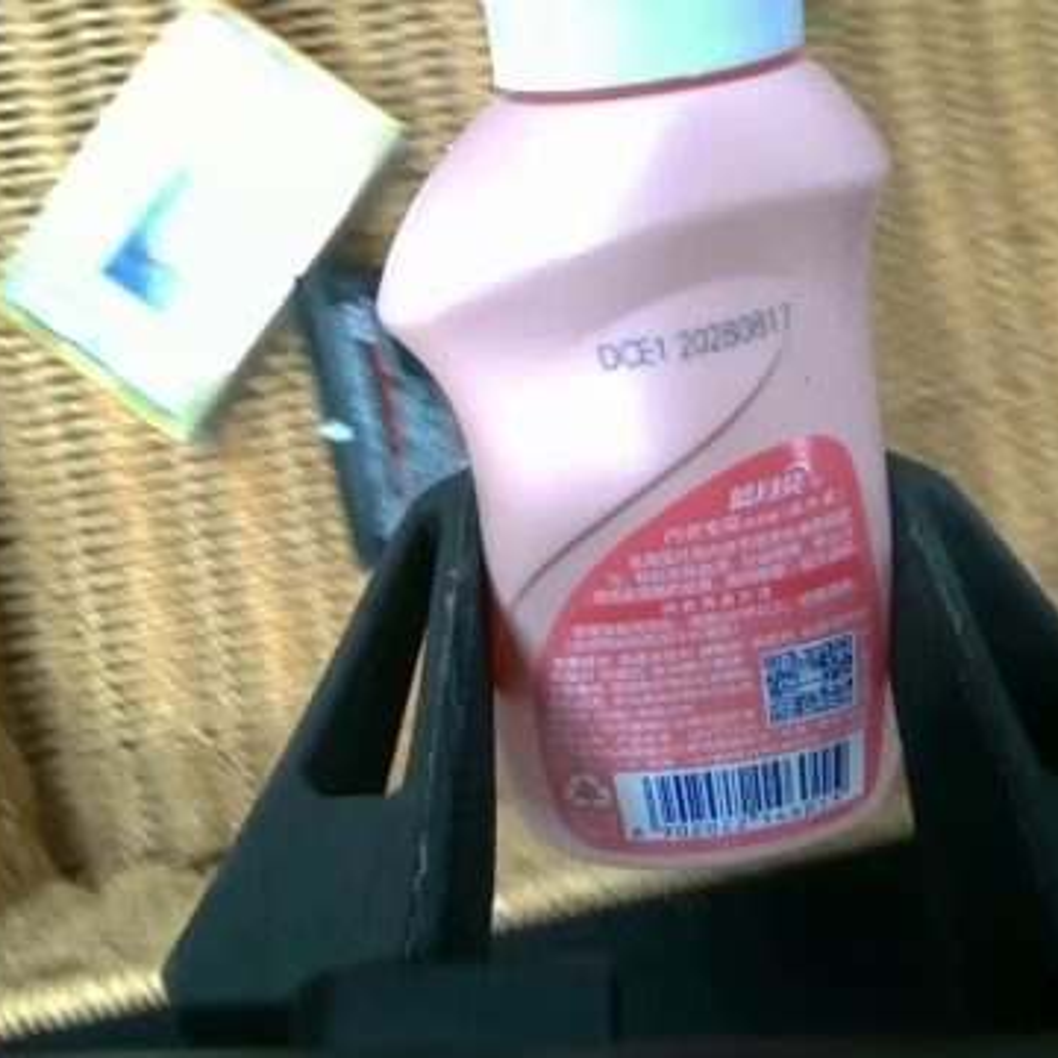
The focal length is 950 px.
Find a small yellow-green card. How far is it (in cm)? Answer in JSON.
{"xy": [195, 216], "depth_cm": 23.5}
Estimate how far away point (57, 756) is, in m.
0.254
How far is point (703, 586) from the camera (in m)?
0.096
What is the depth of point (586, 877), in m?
0.196
